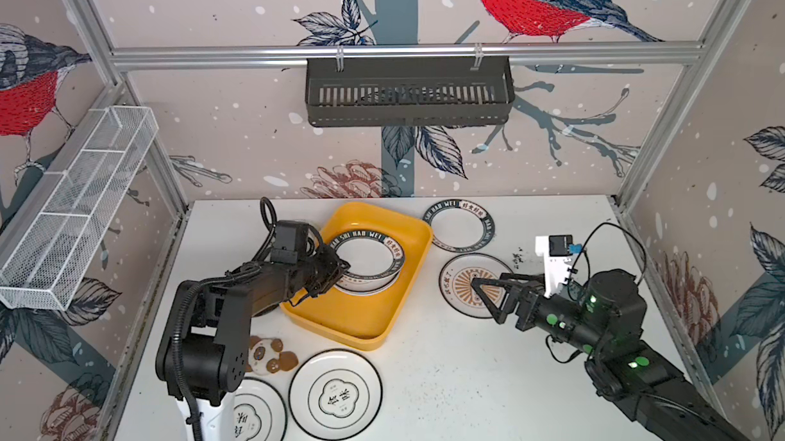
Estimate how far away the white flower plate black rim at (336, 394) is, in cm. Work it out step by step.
Edges: (302, 427), (369, 361)
Physical span ≈ 17.3 cm
Span in the image = √((369 - 302)² + (427 - 361)²) = 94 px
Focal length ≈ 470 px
Distance = focal length × physical span / span in the image = 470 × 17.3 / 94 = 86.5 cm
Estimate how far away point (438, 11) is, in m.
0.909
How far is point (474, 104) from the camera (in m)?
0.938
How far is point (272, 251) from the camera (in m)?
0.837
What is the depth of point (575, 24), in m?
0.926
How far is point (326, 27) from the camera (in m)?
0.932
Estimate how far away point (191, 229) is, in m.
1.205
